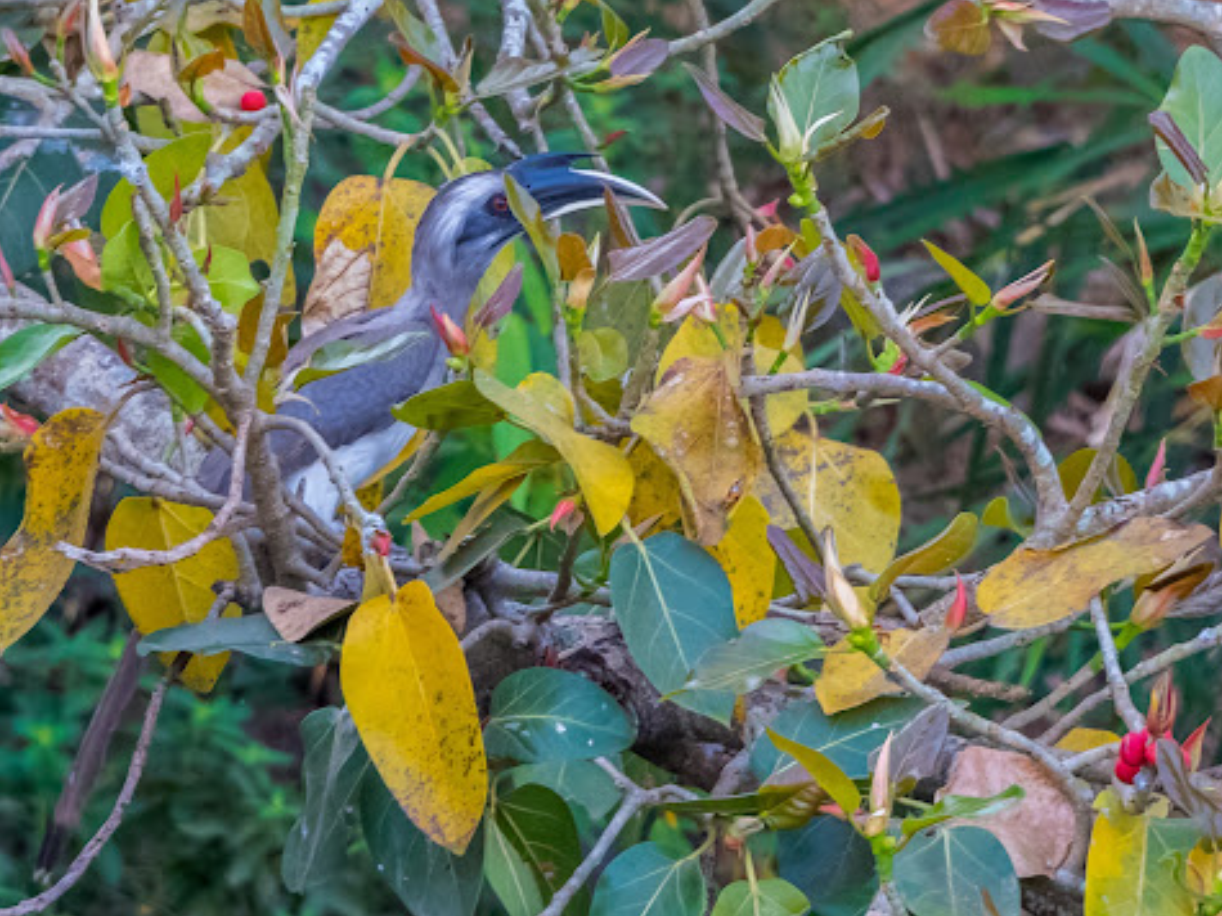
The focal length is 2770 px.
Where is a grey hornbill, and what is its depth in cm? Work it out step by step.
Position in the image: (371, 384)
Edge pixels: (37, 873), (551, 153)
Apparent span = sqrt((551 - 37)**2 + (873 - 153)**2) = 885 px
Actual span ~ 55.4 cm
Depth = focal length * actual span / apparent span = 2770 * 55.4 / 885 = 173.4 cm
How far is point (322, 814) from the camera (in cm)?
123.9
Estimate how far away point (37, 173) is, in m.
1.60
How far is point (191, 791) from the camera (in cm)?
225.5
